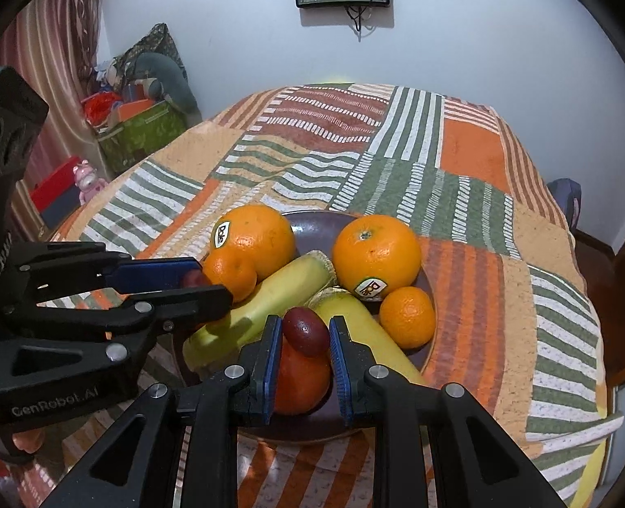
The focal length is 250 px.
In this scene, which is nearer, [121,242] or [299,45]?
[121,242]

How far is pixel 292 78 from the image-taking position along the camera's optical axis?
3.418 ft

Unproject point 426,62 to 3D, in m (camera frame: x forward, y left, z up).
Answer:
(0.790, -0.511, 0.849)

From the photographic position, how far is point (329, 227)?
0.735 feet

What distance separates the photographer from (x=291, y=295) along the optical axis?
0.157 metres

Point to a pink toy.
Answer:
[88, 182]

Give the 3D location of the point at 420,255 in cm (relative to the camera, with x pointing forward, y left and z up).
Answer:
(15.9, -7.3, -0.1)

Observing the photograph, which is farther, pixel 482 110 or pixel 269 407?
pixel 482 110

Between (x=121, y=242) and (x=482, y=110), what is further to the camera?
(x=482, y=110)

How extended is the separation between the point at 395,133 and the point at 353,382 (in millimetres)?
386

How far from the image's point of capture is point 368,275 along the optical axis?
0.497 ft

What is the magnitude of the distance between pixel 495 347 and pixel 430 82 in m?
1.178

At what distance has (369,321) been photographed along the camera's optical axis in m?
0.135

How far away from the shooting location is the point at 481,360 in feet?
0.445

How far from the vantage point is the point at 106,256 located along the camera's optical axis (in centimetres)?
10.5

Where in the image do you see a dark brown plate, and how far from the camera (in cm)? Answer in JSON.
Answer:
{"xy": [314, 222], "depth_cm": 23.0}

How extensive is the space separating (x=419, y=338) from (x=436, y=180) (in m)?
0.233

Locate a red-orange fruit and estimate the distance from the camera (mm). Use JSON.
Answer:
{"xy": [302, 380], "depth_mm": 114}

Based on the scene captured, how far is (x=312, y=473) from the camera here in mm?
101

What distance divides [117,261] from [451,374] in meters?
0.212
